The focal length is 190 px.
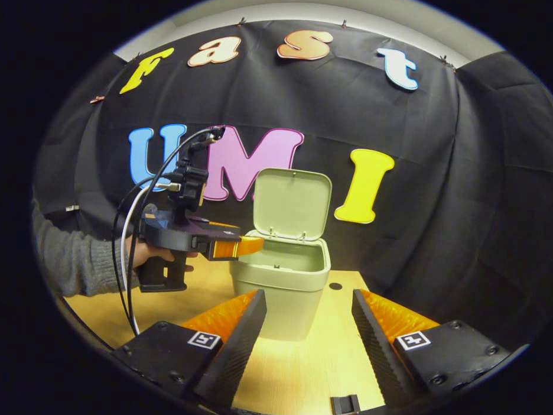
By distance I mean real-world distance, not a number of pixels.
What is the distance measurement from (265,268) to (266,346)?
28.8 centimetres

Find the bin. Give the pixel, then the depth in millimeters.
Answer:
(283, 289), 315 millimeters

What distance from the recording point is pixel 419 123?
47.7 cm

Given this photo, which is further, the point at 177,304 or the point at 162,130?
the point at 162,130

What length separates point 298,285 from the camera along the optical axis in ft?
1.00

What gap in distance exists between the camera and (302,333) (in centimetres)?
36.5

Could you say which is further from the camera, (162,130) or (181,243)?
(162,130)

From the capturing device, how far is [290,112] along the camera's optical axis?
0.55m

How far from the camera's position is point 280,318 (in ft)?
1.12

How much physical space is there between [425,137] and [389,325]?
0.73m

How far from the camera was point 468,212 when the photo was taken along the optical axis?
41.1 cm

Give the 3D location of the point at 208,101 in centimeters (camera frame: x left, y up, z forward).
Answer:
(27.3, 43.6, 56.4)

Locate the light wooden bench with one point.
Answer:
(309, 372)

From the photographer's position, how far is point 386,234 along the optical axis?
65.6 centimetres

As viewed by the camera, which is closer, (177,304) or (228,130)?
(177,304)

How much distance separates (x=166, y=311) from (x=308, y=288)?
476 mm

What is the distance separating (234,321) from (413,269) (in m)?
0.83

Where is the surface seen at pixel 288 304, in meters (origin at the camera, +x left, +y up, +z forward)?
(-0.016, -0.213, 0.324)

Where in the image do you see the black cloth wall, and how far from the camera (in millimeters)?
(464, 201), 429 millimeters

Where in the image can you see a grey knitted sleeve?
(70,260)

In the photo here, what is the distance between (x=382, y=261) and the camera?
2.305ft
